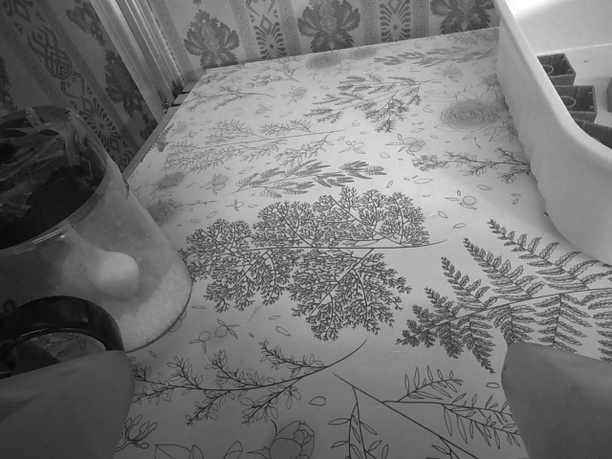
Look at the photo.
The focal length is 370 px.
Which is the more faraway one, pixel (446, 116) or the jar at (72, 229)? Pixel (446, 116).
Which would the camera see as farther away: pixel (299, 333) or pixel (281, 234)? Pixel (281, 234).
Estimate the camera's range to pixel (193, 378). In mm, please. 178 mm.
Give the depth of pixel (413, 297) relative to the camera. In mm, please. 184 mm.
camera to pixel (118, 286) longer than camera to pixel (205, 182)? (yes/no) No.
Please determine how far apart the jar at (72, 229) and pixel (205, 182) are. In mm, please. 148 mm.
